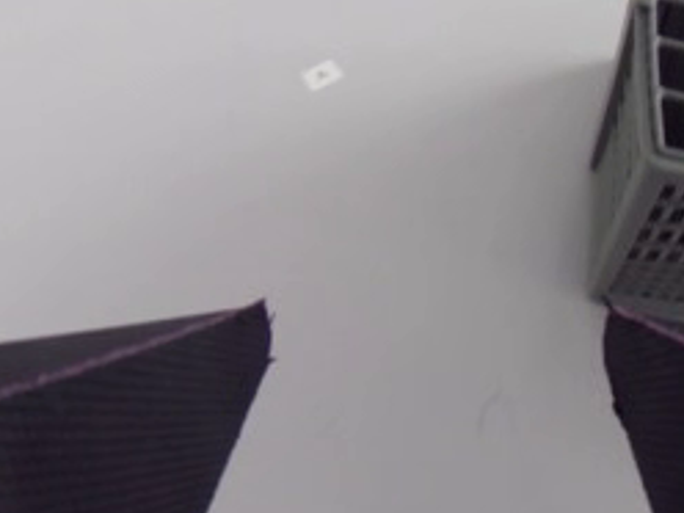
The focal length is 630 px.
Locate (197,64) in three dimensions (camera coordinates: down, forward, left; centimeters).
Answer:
(-10.6, 34.1, 8.6)

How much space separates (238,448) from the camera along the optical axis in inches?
10.01

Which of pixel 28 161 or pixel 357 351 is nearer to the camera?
pixel 357 351

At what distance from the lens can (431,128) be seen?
29.7 centimetres

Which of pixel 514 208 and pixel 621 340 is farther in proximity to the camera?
pixel 514 208

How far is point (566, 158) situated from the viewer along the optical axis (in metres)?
0.278

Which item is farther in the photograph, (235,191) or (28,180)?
(28,180)

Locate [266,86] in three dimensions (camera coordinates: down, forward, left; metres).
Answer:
(-0.089, 0.325, 0.042)

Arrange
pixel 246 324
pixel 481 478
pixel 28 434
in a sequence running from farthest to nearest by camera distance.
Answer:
pixel 481 478
pixel 246 324
pixel 28 434

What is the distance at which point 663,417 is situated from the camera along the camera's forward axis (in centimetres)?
7.6

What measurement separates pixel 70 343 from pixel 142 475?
0.019 metres

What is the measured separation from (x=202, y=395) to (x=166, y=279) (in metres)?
0.208

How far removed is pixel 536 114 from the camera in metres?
0.290

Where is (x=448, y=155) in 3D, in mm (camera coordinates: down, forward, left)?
(-47, 289, -50)

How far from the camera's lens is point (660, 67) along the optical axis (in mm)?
162

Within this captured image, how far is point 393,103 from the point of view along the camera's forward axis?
307mm

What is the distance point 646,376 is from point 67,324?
0.277 metres

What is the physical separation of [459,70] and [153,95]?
172 millimetres

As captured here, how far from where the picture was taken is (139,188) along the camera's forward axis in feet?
1.031

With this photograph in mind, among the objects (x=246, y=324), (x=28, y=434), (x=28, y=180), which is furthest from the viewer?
(x=28, y=180)

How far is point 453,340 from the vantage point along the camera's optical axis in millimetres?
256

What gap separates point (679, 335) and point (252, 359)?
0.230ft

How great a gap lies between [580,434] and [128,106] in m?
0.288
